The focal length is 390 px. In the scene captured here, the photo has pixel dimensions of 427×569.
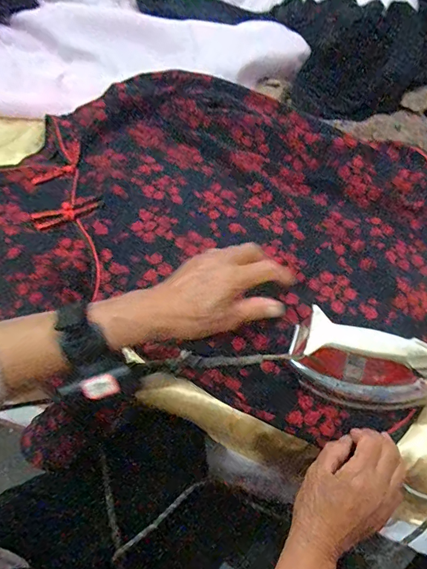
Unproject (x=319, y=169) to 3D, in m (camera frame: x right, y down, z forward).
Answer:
(0.173, -0.183, 0.630)

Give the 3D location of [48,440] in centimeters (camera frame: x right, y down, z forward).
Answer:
(-20.2, 19.6, 49.2)

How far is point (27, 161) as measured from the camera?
0.647m

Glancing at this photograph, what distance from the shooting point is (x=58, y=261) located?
1.723 ft

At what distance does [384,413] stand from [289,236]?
10.81 inches

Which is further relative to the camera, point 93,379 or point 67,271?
point 67,271

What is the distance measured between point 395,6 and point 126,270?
2.484 ft

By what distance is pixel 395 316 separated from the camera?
1.573ft

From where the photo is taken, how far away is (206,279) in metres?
0.381

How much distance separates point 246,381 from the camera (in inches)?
17.01

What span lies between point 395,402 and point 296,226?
0.927 feet

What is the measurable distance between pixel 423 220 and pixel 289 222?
7.68 inches

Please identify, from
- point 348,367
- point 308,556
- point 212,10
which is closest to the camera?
point 308,556

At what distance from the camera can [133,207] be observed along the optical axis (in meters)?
0.593

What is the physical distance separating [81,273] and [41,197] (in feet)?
0.525

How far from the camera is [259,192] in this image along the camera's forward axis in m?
0.610

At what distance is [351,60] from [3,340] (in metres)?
0.781

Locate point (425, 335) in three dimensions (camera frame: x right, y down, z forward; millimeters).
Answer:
(263, 64, 459)

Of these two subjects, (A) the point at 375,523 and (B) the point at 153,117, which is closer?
(A) the point at 375,523

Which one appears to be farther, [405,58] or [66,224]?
[405,58]

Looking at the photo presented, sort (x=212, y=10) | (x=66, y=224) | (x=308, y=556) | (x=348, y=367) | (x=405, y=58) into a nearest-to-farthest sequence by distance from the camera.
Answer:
(x=308, y=556), (x=348, y=367), (x=66, y=224), (x=405, y=58), (x=212, y=10)

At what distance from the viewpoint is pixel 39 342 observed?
0.337 m

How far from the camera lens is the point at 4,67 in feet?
2.831
